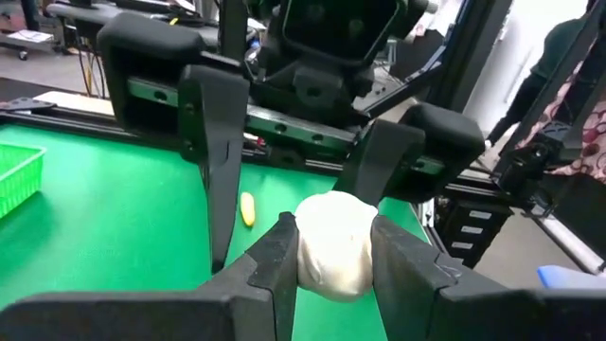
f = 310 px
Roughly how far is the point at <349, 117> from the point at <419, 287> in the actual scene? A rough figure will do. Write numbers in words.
eleven centimetres
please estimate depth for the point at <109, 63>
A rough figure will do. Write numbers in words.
thirteen centimetres
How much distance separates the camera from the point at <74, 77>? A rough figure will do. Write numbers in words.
two hundred ninety-four centimetres
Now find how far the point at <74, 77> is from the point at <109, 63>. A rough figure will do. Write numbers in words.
three hundred sixty-six centimetres
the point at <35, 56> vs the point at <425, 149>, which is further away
the point at <35, 56>
